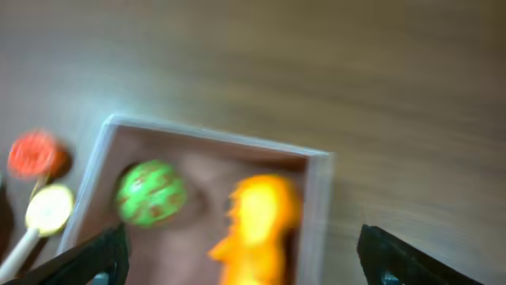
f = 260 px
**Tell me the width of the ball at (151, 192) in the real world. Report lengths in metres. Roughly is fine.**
0.07 metres.

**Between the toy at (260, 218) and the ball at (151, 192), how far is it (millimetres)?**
104 millimetres.

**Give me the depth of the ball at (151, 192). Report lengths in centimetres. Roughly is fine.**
24 centimetres.

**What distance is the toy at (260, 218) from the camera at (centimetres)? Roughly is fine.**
23 centimetres.

